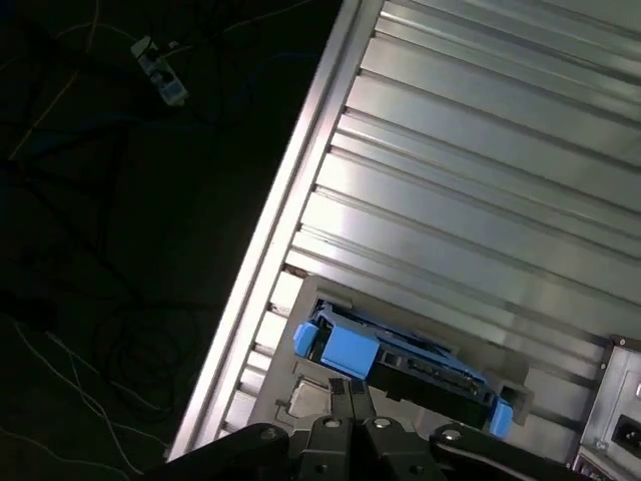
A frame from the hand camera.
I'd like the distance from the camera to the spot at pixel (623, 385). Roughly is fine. Roughly 13 in.
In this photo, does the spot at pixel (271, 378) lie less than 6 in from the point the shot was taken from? No.
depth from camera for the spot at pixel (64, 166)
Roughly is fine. Roughly 48 in.
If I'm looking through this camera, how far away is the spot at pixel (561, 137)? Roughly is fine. Roughly 14 in.
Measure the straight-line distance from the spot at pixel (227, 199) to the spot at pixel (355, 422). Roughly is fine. Roughly 45 in.
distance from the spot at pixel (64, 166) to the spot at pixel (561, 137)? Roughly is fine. Roughly 53 in.
